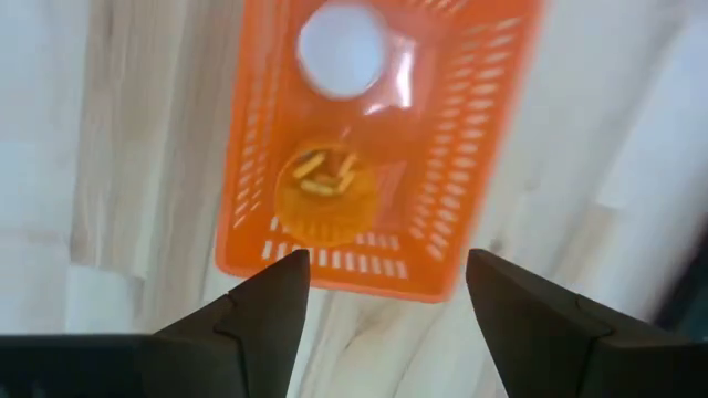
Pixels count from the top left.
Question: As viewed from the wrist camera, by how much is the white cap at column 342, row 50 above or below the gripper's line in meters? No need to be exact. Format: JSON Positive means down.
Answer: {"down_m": -0.06}

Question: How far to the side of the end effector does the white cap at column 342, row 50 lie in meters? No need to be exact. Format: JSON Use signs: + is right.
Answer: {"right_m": -0.02}

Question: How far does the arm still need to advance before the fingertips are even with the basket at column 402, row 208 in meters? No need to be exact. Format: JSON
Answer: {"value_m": 0.11}

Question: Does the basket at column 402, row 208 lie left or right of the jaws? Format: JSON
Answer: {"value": "right"}

